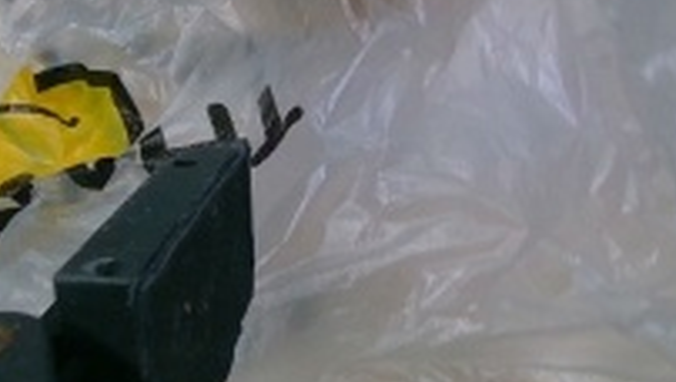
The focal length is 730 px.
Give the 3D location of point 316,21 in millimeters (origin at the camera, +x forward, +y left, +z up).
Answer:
(228, 6, 53)

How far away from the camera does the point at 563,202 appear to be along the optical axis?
20.3 cm

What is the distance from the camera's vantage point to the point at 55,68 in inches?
9.26

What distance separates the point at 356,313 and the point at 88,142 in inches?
3.72

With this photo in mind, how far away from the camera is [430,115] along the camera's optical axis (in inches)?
8.55

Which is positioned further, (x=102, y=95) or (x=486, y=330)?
(x=102, y=95)

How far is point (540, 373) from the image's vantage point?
18.9cm

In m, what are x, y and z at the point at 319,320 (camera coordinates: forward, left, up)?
(0.201, 0.004, -0.034)

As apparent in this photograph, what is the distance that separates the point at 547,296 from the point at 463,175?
1.61 inches

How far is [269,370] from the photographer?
0.646 ft

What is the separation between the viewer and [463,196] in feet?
0.678

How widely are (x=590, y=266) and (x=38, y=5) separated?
191mm

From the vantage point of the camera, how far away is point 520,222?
203 millimetres

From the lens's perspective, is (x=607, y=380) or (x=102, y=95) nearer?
(x=607, y=380)

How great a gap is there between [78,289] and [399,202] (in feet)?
0.476

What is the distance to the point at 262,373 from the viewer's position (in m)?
0.196
